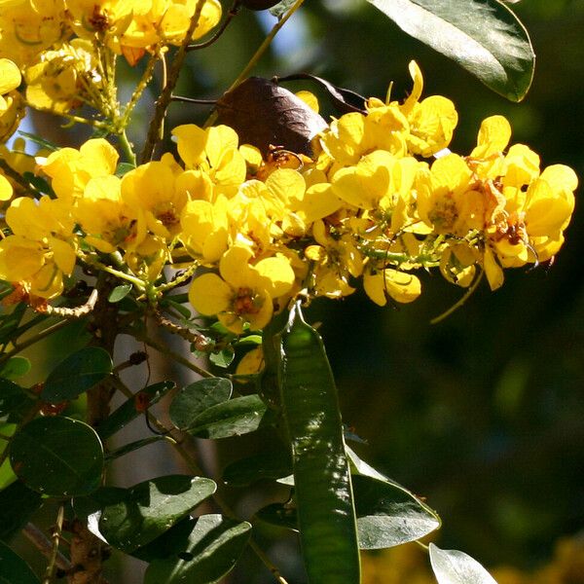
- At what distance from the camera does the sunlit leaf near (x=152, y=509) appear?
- ~64.1 centimetres
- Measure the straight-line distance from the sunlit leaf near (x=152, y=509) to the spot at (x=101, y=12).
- ~19.4 centimetres
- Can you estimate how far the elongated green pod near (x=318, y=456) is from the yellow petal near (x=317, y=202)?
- ~8.9 centimetres
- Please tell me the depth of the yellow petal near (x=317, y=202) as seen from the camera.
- ~60.4 centimetres
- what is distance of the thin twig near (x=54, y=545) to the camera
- ~66.8 centimetres
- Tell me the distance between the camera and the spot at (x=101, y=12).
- ~66.9 centimetres
